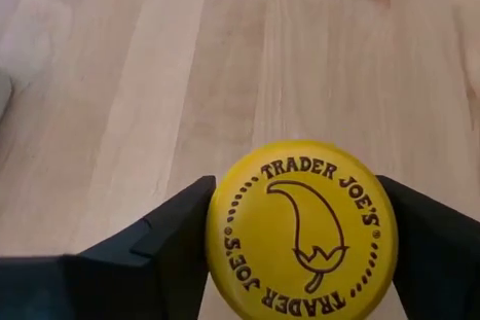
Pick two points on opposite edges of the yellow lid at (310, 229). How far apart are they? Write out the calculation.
Real span ≈ 4.6 cm
Edge pixels: (207, 229), (396, 229)
Span in the image = 396 − 207 = 189 px
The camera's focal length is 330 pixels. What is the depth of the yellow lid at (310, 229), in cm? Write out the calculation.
Distance from the camera = focal length × real span / span in the image = 330 × 4.6 / 189 = 8.0 cm
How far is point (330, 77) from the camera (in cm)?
22.6
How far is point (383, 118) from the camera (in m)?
0.21
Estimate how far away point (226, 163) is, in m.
0.20
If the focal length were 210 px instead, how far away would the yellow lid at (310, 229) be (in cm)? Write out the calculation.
Distance from the camera = focal length × real span / span in the image = 210 × 4.6 / 189 = 5.1 cm
